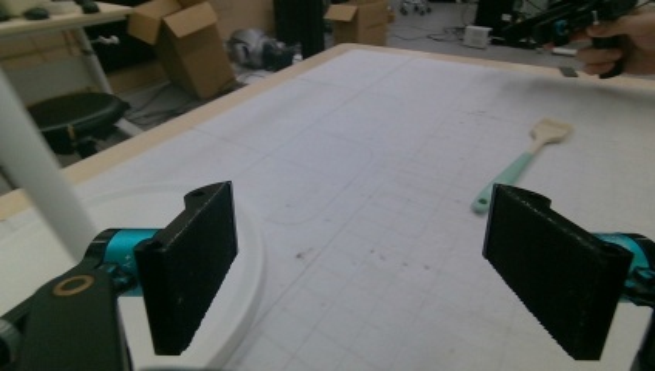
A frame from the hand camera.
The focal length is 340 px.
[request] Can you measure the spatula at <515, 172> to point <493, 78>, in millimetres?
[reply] 271 millimetres
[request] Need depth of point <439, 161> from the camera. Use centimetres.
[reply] 33.4 centimetres
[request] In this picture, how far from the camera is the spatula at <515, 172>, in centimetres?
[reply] 30.8 centimetres
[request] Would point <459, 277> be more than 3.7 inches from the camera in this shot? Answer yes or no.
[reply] yes
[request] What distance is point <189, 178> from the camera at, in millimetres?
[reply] 332 millimetres
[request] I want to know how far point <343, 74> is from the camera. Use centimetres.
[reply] 55.4 centimetres
